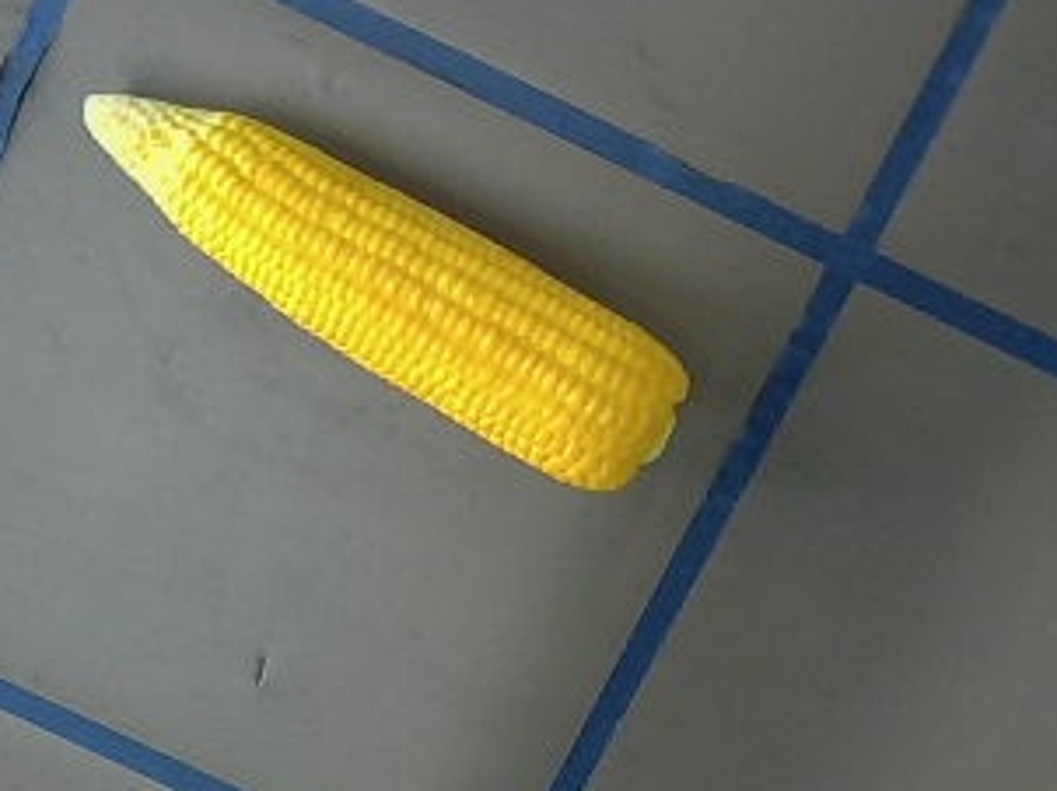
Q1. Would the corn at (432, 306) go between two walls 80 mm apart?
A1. yes

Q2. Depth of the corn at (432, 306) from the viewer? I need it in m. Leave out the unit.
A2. 0.432

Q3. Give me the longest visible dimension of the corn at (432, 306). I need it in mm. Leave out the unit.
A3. 184

